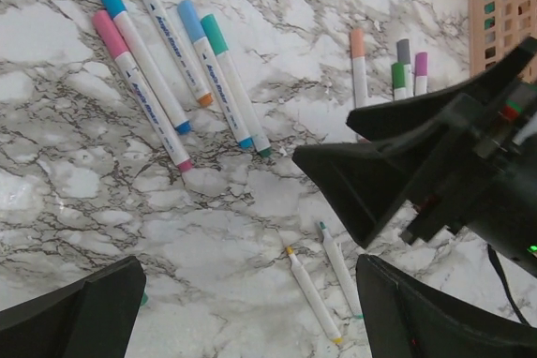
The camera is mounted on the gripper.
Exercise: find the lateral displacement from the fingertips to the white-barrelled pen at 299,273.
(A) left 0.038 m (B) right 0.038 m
(B)
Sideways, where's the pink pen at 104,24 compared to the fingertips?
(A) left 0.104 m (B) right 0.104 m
(A)
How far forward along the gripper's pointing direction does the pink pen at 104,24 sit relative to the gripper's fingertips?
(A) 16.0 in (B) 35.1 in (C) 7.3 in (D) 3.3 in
(C)
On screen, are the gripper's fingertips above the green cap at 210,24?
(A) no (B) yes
(A)
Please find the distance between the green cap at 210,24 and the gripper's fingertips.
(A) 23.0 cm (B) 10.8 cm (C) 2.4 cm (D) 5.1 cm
(A)
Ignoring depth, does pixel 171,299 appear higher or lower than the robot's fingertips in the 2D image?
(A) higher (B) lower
(B)
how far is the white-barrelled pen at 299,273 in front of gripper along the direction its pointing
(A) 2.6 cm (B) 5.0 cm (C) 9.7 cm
(C)
